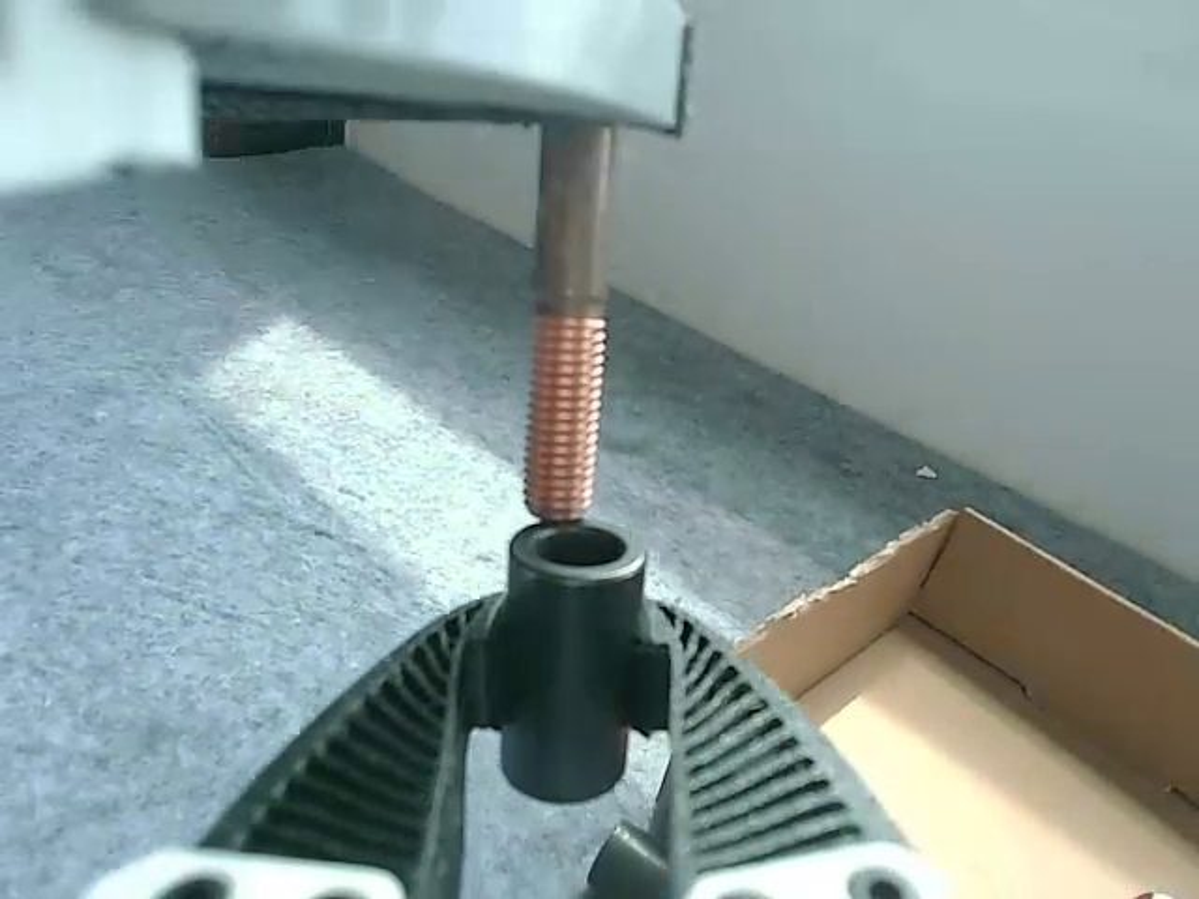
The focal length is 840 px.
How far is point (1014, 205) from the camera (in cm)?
41.1
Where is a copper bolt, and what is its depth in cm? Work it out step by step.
Pixel: (576, 150)
Edges: (559, 521), (579, 125)
Apparent size = sqrt((579 - 559)**2 + (521 - 125)**2) = 397 px
Actual size ~ 5.4 cm
Depth = focal length * actual size / apparent size = 840 * 5.4 / 397 = 11.4 cm
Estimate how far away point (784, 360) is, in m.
0.516
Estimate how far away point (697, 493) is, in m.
0.382
